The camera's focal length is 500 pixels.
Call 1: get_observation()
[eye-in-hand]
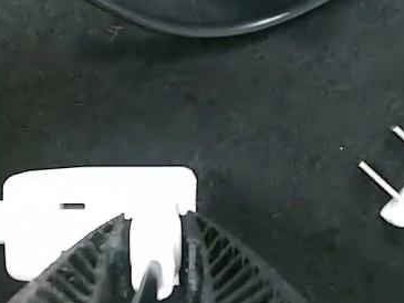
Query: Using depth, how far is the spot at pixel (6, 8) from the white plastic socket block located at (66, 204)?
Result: The distance is about 70 mm.
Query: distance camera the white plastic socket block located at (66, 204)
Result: Somewhere near 145 mm.
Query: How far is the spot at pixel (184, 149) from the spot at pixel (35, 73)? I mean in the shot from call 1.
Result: Looks like 55 mm.
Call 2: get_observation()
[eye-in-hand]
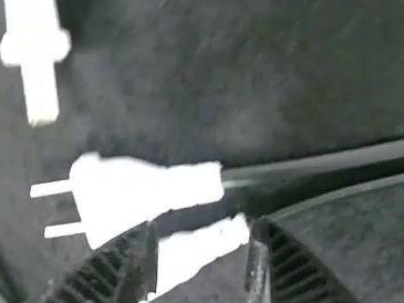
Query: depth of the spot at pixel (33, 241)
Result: Somewhere near 157 mm.
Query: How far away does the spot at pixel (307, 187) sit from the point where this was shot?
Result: It's roughly 135 mm from the lens.
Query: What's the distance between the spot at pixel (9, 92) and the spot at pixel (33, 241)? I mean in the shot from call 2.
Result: About 48 mm apart.
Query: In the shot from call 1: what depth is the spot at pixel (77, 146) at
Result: Roughly 164 mm from the viewpoint.
